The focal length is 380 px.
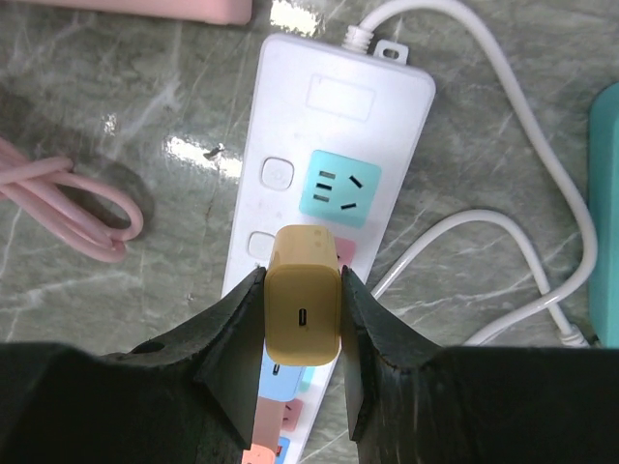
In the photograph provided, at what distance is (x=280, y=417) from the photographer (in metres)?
0.24

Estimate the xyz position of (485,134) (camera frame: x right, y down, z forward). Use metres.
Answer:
(0.088, -0.050, 0.197)

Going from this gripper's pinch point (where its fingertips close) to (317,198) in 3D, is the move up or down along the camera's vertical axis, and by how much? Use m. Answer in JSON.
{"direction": "up", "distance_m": 0.034}

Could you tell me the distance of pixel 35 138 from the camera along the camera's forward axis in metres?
0.23

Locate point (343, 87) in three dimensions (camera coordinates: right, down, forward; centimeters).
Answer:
(1.2, -6.2, 16.6)

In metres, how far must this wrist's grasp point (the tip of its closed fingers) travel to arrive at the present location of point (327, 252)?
0.01

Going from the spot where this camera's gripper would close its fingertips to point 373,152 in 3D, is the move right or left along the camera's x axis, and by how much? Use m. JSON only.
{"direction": "right", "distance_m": 0.032}

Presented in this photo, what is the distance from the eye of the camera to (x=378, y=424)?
64 mm

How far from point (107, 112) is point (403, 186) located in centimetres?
17.2

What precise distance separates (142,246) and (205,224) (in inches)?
1.95

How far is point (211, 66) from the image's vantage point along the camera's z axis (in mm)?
197

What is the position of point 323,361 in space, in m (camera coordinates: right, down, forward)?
(0.003, 0.049, 0.141)

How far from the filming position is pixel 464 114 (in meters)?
0.19

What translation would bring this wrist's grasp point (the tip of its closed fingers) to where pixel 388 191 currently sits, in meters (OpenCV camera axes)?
(0.040, -0.037, 0.035)

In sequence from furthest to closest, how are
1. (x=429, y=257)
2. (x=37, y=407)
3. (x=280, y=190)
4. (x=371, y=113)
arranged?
(x=429, y=257) → (x=280, y=190) → (x=371, y=113) → (x=37, y=407)

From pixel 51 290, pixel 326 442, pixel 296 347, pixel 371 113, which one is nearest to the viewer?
pixel 296 347

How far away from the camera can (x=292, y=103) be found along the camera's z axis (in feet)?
0.56

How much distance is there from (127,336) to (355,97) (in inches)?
9.68

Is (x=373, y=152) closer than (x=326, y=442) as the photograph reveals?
Yes

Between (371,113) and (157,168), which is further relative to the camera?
(157,168)

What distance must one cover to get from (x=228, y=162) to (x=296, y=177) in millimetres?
54

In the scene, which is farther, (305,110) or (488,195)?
(488,195)

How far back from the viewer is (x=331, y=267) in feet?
0.43

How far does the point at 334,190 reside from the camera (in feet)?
0.61

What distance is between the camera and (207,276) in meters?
0.26

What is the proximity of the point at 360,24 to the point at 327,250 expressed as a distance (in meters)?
0.10

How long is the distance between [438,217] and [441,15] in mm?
103
